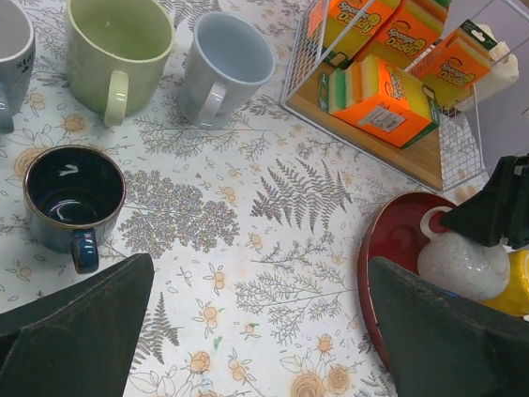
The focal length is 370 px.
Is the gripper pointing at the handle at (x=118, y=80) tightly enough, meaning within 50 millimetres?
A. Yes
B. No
B
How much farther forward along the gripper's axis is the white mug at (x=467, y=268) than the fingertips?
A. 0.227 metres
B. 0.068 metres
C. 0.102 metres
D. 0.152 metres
D
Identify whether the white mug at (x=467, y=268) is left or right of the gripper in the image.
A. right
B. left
A
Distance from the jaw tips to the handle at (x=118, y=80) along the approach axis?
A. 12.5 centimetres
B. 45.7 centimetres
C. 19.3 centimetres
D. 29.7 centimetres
C
